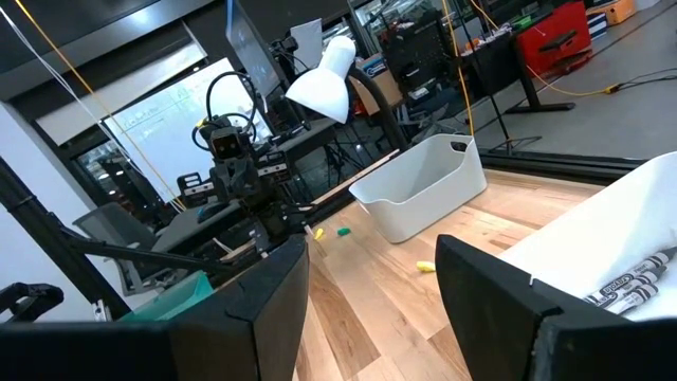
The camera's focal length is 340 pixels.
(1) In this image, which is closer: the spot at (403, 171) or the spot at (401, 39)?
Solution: The spot at (403, 171)
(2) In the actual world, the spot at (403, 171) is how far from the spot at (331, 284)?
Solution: 0.24 m
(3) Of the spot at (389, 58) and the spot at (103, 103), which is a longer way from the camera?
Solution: The spot at (103, 103)
